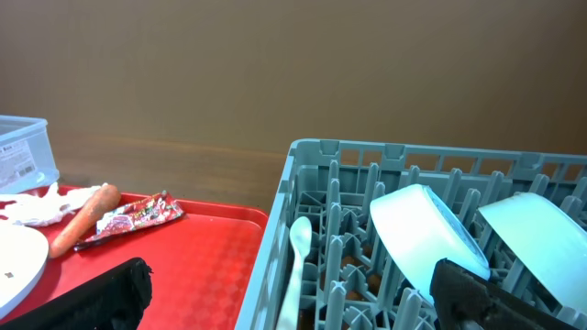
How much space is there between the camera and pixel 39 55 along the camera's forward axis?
662 millimetres

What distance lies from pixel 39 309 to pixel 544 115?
702mm

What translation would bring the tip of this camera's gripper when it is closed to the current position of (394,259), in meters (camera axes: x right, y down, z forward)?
(0.083, 0.041, 0.141)

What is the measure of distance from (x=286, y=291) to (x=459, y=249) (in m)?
0.153

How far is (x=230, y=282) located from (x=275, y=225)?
0.115m

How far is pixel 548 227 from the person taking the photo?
0.232 metres

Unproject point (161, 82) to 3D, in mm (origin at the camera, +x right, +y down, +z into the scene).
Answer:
(-277, -174, 635)

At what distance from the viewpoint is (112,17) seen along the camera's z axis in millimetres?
597

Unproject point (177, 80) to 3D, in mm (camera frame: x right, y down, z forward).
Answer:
(-240, -177, 627)

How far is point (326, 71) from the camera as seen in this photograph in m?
0.566

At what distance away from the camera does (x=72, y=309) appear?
0.063m

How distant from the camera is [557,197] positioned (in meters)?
0.429

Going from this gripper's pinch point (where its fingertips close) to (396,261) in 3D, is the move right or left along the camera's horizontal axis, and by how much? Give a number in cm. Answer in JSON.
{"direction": "right", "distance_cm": 8.4}

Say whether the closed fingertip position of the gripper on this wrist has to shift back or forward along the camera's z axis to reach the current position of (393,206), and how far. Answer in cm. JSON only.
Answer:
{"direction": "forward", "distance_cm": 17.0}

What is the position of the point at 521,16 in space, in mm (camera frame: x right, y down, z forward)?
(374, -239, 478)

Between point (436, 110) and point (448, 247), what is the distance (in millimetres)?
399

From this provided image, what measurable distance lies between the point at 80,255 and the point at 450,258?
0.396 meters

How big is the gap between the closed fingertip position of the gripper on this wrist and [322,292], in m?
0.217

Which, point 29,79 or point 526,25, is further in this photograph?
point 29,79

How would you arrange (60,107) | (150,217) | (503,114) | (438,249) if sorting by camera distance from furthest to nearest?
(60,107)
(503,114)
(150,217)
(438,249)

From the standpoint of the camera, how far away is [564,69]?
49.7cm

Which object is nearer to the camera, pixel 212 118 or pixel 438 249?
pixel 438 249

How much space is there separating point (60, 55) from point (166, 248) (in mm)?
573

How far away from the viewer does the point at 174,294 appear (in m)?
0.306

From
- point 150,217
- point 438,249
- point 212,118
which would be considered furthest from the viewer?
point 212,118

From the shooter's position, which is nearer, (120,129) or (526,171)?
(526,171)

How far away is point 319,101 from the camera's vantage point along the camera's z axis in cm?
59.1
